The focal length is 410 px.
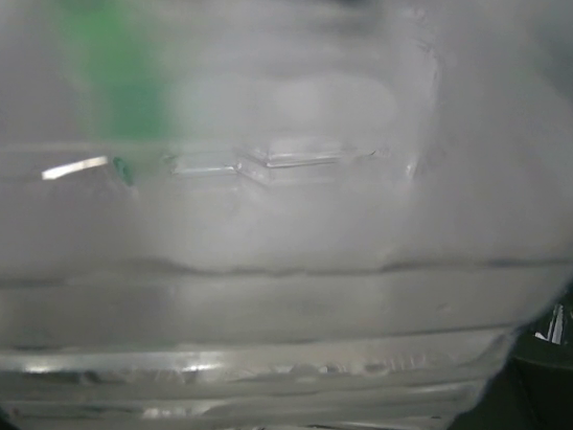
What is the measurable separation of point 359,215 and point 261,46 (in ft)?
0.605

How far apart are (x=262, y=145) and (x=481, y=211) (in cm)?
20.1

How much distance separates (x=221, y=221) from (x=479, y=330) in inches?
9.14

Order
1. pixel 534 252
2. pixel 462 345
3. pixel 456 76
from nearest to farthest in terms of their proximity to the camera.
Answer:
pixel 462 345 < pixel 534 252 < pixel 456 76

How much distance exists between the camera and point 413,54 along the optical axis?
1.311 ft

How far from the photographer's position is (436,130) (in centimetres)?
37.5

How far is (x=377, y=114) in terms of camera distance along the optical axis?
38.2cm

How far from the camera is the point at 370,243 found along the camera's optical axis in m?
0.346

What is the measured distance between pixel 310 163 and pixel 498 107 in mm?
189

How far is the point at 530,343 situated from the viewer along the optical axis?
0.328 m

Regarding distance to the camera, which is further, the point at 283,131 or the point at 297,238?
the point at 283,131

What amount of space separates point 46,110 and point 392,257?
334 mm

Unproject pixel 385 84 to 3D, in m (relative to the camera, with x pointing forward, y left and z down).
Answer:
(0.392, -0.095, -0.125)

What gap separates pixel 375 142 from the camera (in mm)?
372

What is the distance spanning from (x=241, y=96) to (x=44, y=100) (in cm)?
17.8

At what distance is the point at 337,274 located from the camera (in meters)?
0.338

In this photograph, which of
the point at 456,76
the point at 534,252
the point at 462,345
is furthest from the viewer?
the point at 456,76

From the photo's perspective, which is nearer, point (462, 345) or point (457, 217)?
point (462, 345)

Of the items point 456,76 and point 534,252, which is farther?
point 456,76

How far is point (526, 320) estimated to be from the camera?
33.7 cm

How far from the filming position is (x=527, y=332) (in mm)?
331

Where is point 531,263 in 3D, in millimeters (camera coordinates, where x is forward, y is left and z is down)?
(351, -215, 42)

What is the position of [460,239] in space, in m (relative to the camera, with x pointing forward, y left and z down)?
(0.346, -0.149, 0.021)
